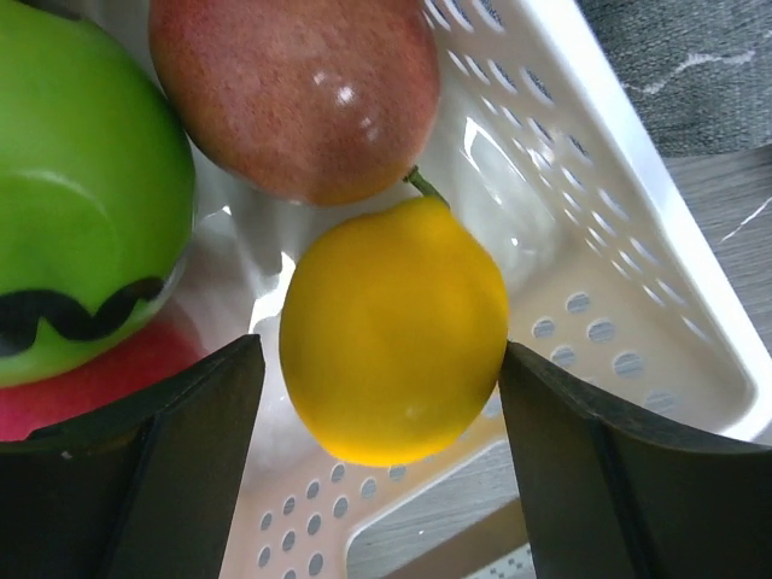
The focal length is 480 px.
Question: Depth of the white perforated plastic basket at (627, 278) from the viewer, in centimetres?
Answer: 13.6

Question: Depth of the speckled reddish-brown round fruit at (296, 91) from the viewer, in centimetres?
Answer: 8.6

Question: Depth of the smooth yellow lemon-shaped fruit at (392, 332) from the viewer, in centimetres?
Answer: 11.0

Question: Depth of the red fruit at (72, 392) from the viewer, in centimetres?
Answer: 11.2

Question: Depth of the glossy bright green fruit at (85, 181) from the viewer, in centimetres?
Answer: 7.8

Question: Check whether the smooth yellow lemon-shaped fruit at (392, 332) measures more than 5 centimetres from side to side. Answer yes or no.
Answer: yes

